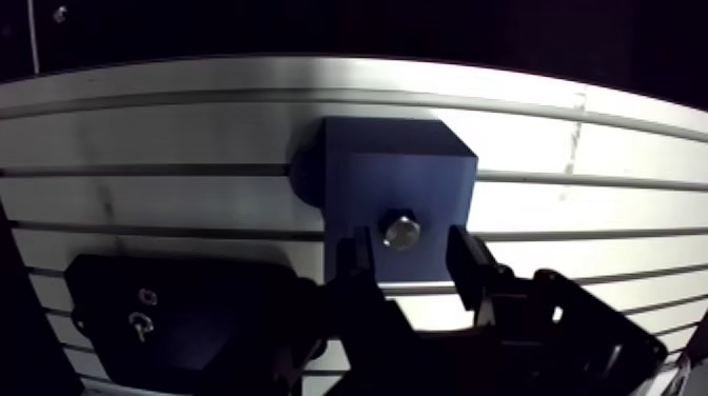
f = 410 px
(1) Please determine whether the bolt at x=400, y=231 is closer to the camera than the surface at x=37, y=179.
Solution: yes
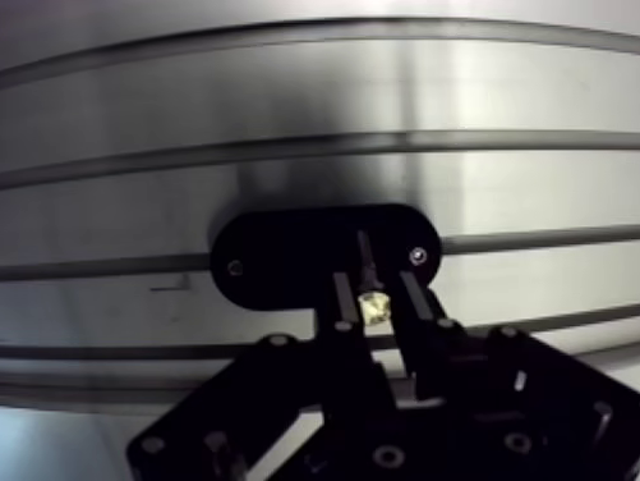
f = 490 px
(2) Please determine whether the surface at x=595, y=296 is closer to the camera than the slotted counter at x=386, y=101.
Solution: no
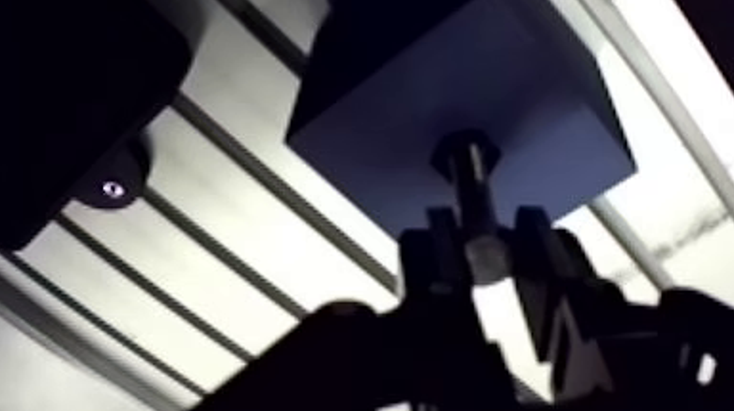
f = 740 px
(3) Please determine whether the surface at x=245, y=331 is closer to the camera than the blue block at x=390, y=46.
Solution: no
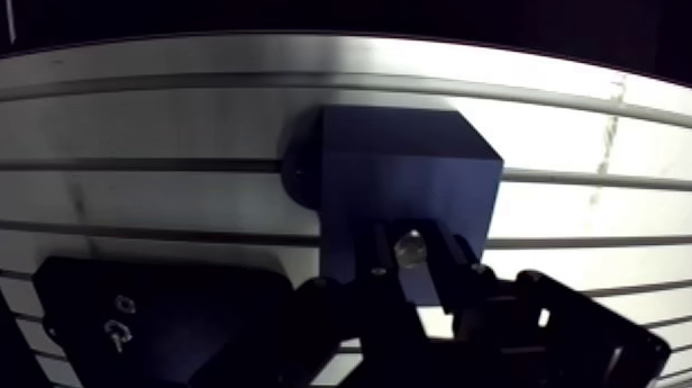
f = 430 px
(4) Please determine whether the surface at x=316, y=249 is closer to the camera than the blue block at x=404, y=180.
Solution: no
